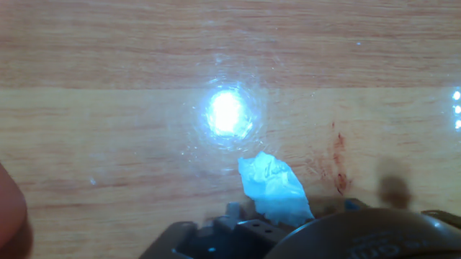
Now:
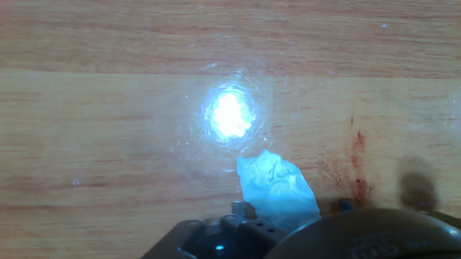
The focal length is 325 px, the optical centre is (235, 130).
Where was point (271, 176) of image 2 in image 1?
[267, 173]
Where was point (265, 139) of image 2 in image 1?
[261, 142]
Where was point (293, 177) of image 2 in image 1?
[285, 173]
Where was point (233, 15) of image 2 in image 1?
[231, 38]
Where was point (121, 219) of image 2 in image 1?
[141, 212]
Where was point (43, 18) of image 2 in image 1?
[69, 43]
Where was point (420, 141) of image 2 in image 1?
[391, 140]
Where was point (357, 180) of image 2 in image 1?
[339, 175]
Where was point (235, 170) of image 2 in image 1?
[236, 169]
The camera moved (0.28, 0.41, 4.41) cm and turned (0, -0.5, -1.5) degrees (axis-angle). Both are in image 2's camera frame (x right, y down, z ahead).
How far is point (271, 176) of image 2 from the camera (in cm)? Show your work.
Same point in image 1: (267, 173)
Lens distortion: small
With the camera's turn undone = (267, 173) rotated by (0, 0.5, 1.5) degrees = (269, 174)
Parallax in x = 269 - 271 = -2 px, too small to triangulate
Estimated depth ≈ 22.4 cm
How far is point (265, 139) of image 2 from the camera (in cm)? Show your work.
Same point in image 1: (261, 142)
Lens distortion: small
With the camera's turn undone = (261, 142) rotated by (0, 0.5, 1.5) degrees = (264, 143)
Parallax in y = 143 - 139 = 4 px, too small to triangulate
Estimated depth ≈ 23.8 cm
